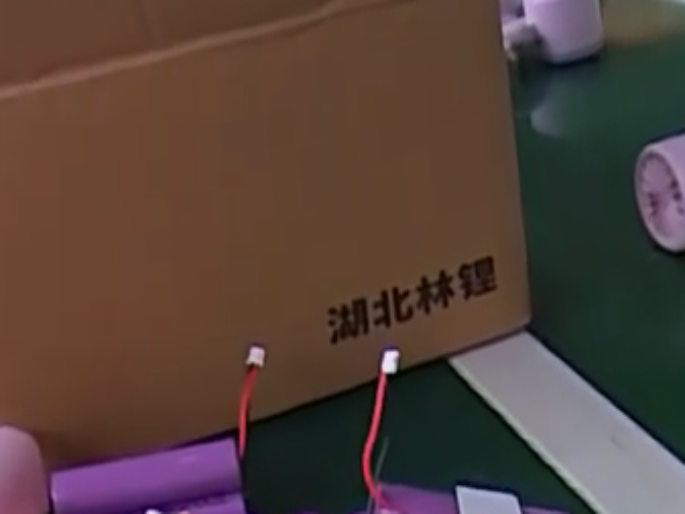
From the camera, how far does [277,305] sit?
22.91 inches

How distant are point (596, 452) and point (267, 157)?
0.172 metres

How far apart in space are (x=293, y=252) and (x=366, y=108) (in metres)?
0.095

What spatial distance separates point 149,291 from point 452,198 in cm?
14.4

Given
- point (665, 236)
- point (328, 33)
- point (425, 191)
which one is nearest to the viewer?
point (328, 33)

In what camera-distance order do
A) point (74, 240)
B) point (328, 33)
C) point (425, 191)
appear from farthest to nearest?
1. point (425, 191)
2. point (74, 240)
3. point (328, 33)

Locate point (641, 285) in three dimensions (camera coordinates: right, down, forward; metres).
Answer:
(0.160, 0.015, 0.656)

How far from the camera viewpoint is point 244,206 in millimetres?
514

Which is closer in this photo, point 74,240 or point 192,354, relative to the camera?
point 74,240

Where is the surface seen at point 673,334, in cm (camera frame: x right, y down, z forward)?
(17.6, 4.1, 65.3)

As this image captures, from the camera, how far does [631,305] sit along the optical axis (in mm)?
670

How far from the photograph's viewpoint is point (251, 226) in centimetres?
53.1

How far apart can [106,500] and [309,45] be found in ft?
0.581

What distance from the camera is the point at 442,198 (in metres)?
0.560

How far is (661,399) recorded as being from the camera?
660 mm

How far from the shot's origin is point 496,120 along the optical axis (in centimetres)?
53.8

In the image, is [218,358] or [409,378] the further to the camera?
[218,358]

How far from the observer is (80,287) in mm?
528

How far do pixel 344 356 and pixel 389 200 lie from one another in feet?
0.259

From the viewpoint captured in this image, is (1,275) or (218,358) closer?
(1,275)

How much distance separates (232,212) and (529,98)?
52.4 centimetres

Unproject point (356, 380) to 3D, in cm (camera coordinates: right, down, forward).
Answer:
(0.6, 5.3, 52.0)

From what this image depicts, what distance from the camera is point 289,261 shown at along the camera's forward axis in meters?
0.560
